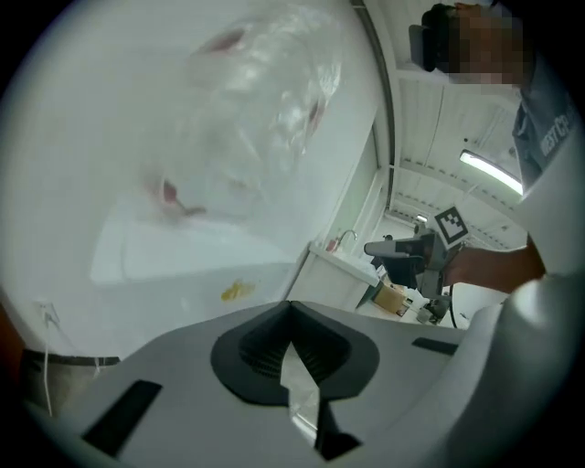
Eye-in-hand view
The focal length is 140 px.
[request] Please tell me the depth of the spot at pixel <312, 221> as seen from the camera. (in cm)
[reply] 88.6
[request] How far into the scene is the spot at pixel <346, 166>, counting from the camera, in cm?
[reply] 97.3
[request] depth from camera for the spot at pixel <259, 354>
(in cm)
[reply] 6.8
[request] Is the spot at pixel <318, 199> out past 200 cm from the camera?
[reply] nope
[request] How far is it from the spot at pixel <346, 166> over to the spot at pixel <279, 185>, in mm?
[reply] 723
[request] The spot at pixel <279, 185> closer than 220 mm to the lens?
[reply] nope
